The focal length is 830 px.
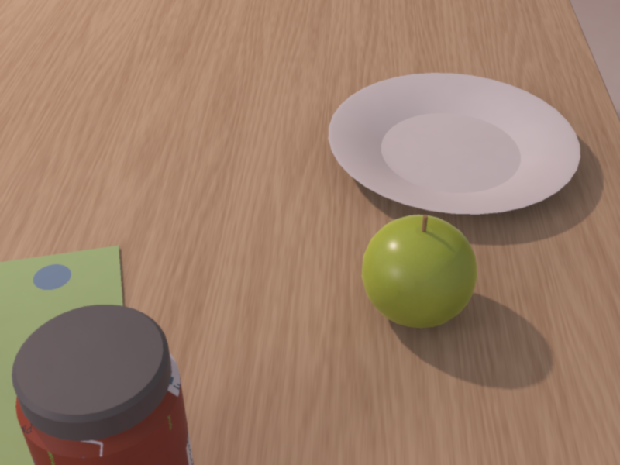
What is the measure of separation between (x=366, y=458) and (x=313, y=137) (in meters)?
0.27

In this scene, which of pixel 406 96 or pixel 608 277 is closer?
pixel 608 277

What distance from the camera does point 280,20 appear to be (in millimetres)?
746

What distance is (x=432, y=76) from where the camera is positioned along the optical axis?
0.64 metres

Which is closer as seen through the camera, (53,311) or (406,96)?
(53,311)

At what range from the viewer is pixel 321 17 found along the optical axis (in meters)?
0.75

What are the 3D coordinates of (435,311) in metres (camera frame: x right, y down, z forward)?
(0.065, 0.041, 0.430)

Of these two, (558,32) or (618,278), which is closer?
(618,278)

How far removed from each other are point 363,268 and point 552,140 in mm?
209

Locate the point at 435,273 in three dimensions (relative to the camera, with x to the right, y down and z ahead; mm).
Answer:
(65, 21, 423)

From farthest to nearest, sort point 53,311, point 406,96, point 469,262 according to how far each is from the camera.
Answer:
point 406,96 → point 53,311 → point 469,262

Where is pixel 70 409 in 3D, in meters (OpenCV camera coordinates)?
(-0.086, 0.064, 0.297)

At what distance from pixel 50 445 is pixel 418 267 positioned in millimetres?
201

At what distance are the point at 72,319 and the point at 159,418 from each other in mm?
54

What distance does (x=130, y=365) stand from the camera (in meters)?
0.31

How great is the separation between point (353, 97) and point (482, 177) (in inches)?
4.69

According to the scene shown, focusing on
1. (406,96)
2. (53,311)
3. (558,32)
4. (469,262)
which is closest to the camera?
(469,262)

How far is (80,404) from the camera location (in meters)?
0.30

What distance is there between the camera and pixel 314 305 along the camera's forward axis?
0.47m

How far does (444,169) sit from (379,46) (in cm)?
18.7

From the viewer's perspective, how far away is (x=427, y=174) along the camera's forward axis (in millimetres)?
562

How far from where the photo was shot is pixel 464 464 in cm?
39.3

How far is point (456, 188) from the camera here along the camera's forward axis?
550mm
